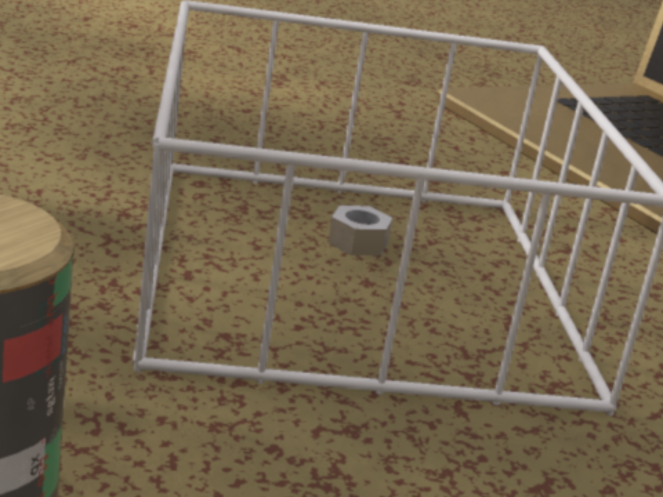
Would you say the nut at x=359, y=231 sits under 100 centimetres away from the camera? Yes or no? yes
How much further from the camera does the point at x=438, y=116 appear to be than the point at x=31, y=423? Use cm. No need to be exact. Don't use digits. thirty-eight centimetres
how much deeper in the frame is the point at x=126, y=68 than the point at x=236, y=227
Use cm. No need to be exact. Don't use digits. twenty-four centimetres
